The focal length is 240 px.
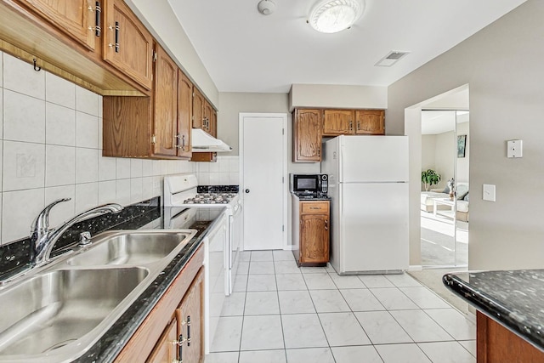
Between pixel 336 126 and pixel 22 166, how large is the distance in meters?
3.22

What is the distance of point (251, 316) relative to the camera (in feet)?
6.82

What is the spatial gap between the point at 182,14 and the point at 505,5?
7.55 feet

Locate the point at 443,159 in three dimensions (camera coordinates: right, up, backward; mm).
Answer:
(3155, 407, -4480)

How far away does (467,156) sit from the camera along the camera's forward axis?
9.68 ft

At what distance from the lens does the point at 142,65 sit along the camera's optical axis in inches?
55.0

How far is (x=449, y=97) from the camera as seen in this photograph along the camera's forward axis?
2986 millimetres

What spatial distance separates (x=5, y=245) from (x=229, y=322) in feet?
5.15

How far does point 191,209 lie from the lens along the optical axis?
7.43ft

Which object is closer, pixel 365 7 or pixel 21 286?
pixel 21 286

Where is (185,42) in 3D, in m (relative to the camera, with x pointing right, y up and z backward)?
(-0.74, 1.20, -2.10)

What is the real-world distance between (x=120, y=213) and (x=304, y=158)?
240cm

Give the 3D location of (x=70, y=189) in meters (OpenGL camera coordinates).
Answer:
(-1.03, -0.04, -1.25)

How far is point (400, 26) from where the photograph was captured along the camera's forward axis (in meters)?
1.97

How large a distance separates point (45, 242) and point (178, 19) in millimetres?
1793

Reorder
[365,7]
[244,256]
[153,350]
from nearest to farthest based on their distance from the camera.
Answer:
[153,350] → [365,7] → [244,256]

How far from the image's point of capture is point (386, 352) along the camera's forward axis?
1693 mm

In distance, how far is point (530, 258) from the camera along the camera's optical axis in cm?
160

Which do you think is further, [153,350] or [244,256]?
[244,256]

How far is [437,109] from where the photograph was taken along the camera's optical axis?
9.73 feet

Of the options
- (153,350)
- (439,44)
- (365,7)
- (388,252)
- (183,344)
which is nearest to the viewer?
(153,350)

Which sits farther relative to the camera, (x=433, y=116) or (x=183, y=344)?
(x=433, y=116)

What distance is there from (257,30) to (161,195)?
175 cm
